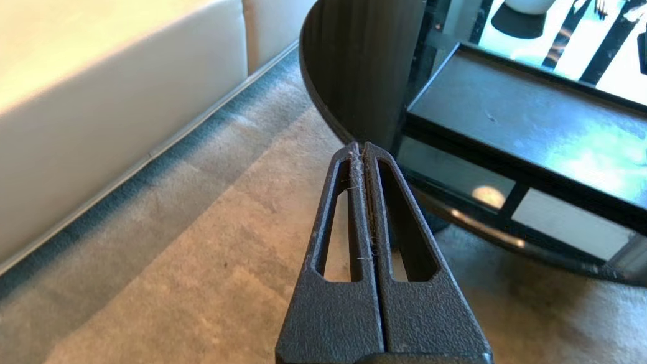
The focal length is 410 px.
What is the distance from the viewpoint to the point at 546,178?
51.9cm

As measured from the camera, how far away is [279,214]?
102.5cm

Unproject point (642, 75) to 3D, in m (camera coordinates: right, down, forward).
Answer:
(0.565, -0.189, 0.716)

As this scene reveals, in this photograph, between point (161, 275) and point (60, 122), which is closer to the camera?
point (60, 122)

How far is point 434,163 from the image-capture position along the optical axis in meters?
0.531

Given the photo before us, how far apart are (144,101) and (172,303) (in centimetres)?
42.2

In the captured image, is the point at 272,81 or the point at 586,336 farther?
the point at 272,81

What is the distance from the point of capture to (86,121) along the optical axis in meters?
0.739

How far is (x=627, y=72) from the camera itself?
0.722m

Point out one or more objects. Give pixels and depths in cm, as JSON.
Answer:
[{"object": "tray", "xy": [550, 129], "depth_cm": 58.5}]

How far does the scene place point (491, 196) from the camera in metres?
0.496

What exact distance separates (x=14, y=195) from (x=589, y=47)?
3.512ft

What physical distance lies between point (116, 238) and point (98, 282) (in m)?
0.112

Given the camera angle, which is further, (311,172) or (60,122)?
(311,172)

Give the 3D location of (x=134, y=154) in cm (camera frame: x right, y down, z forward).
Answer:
(-41.5, -6.1, 89.5)

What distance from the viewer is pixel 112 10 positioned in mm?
808

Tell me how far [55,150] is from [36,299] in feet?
1.174

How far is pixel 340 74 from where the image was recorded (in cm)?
65.9
